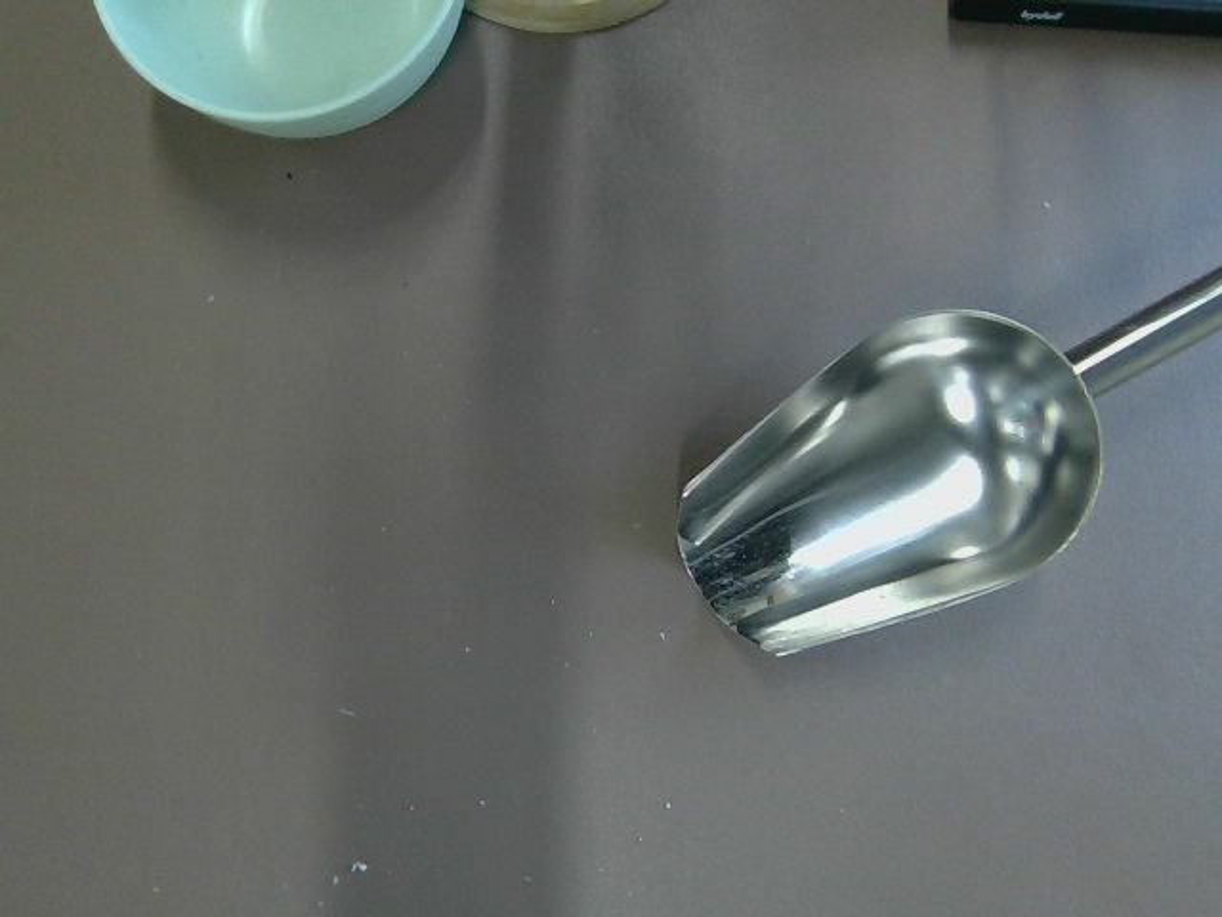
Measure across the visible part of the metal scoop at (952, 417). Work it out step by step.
Physical size ≈ 9.8 cm
Opposite edges: (919, 316), (1008, 583)
Size in pixels = √((1008 - 919)² + (583 - 316)²) = 281 px
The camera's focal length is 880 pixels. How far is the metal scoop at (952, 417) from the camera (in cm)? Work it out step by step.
Depth = focal length · physical size / size in pixels = 880 · 9.8 / 281 = 30.7 cm
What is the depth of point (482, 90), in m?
0.356
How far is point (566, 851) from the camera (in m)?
0.332
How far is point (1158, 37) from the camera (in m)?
0.350
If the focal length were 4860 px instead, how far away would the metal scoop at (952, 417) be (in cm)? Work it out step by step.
Depth = focal length · physical size / size in pixels = 4860 · 9.8 / 281 = 169.5 cm
